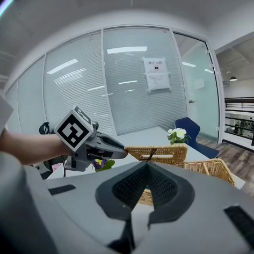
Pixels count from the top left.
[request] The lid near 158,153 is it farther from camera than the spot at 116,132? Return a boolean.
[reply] False
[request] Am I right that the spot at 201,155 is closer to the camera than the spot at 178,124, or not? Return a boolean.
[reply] True
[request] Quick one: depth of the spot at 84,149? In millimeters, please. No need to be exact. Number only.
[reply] 176
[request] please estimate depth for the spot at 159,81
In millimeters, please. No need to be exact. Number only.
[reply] 917
